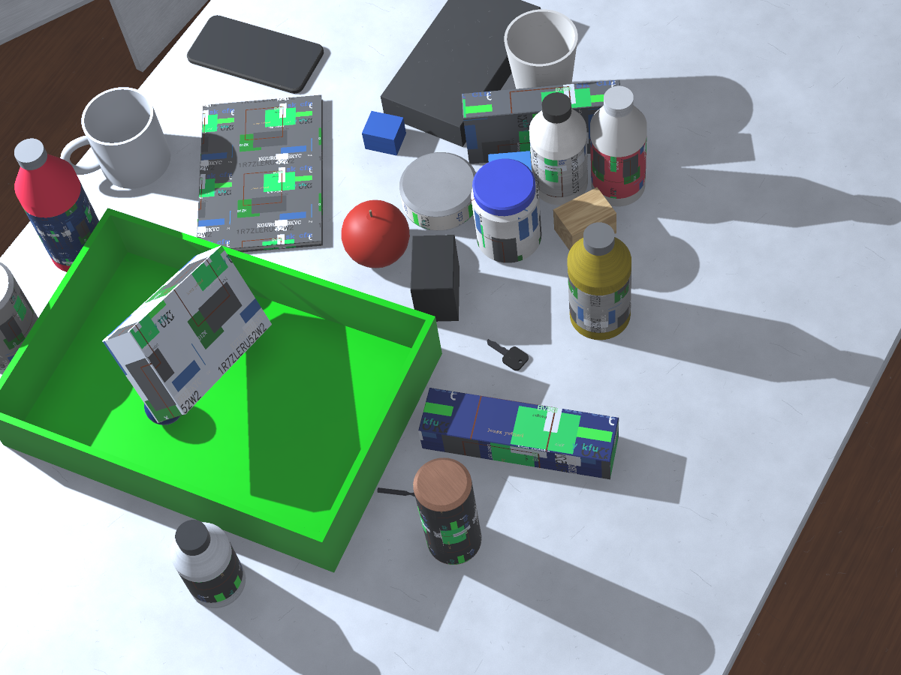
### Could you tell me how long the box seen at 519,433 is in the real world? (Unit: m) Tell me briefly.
It measures roughly 0.2 meters.

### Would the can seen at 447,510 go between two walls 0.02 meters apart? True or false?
false

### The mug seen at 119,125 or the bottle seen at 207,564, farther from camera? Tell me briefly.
Probably the mug.

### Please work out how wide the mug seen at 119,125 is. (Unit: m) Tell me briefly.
Just about 0.1 meters.

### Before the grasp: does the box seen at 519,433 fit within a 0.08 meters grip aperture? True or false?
true

